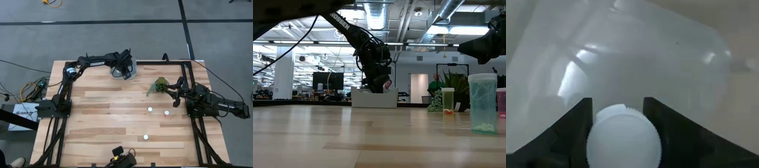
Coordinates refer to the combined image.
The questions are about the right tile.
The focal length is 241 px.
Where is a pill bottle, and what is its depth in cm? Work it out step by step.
Pixel: (623, 146)
Opposite edges: (589, 135), (659, 162)
Apparent span = sqrt((659 - 589)**2 + (162 - 135)**2) = 75 px
True span ~ 2.4 cm
Depth = focal length * true span / apparent span = 241 * 2.4 / 75 = 7.7 cm
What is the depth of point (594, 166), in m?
0.077
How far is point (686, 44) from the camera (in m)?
0.139
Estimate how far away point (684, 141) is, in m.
0.067
